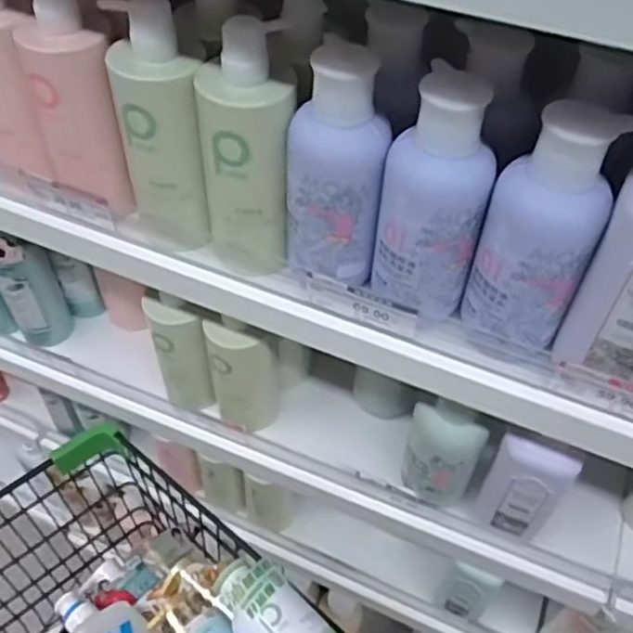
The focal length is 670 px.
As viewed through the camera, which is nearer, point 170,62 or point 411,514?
point 170,62

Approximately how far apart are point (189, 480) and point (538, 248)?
2.520 ft

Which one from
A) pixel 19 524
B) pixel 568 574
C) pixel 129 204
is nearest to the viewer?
pixel 129 204

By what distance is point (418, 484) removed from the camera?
0.748 metres

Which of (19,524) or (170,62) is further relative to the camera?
(19,524)

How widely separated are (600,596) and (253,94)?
620 mm

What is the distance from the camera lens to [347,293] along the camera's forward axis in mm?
560

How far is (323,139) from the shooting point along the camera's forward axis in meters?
0.483

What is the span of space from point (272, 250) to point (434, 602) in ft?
2.093

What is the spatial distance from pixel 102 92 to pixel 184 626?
51.5 centimetres

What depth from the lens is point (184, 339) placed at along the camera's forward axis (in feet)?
2.508

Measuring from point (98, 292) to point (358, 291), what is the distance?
1.621 ft

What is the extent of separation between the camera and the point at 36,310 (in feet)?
2.879

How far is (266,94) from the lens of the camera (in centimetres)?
50.1

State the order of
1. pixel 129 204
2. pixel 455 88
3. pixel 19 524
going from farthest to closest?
pixel 19 524
pixel 129 204
pixel 455 88

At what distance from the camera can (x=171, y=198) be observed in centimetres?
59.1

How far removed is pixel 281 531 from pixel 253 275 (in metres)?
0.580

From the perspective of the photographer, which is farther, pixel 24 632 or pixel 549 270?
pixel 24 632

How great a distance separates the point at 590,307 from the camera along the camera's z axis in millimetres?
483

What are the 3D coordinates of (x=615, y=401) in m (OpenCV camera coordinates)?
(0.231, 0.065, 0.514)

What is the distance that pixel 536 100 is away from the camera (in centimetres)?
51.8

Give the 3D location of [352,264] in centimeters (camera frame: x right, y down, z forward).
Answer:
(3.0, -4.4, 56.3)

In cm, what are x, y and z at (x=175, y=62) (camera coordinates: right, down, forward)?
(-10.9, -19.7, 51.8)
